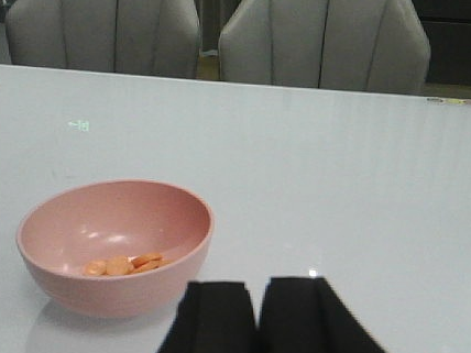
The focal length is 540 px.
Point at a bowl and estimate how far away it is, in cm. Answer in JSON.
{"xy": [117, 245], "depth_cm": 43.0}
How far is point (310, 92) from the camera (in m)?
0.890
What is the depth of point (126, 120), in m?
0.737
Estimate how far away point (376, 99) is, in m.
0.867
